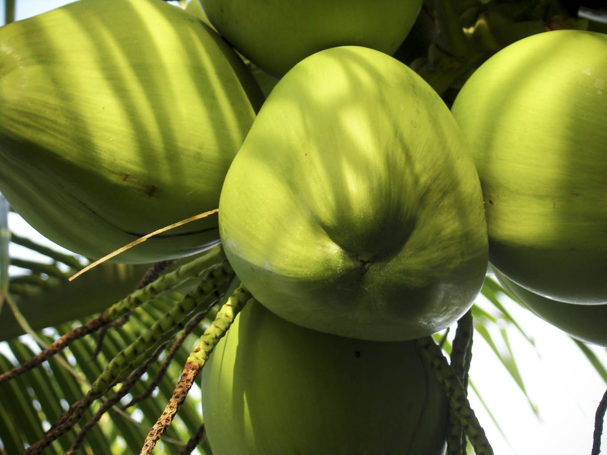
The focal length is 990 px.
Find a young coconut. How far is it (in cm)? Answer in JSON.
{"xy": [355, 201], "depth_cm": 63.0}
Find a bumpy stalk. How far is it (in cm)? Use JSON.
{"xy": [164, 325], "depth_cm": 72.0}
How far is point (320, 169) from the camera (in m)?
0.639
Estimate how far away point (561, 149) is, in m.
0.688
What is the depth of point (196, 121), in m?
0.723
